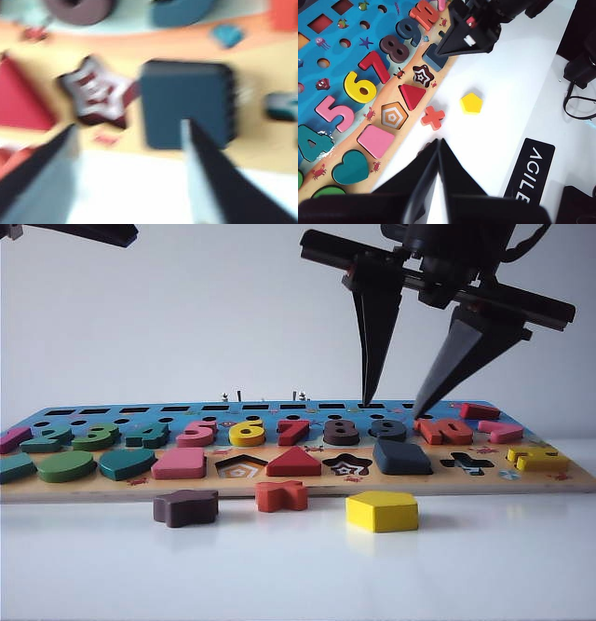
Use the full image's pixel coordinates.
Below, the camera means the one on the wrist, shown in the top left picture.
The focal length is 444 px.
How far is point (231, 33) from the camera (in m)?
0.156
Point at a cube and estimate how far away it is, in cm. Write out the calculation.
Location: (186, 103)
Edge pixels: (141, 104), (236, 104)
Size in the image = 236 - 141 = 95 px
Actual size ≈ 3.5 cm
Distance = focal length × actual size / size in the image = 444 × 3.5 / 95 = 16.4 cm
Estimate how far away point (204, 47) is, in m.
0.161
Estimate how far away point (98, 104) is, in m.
0.189
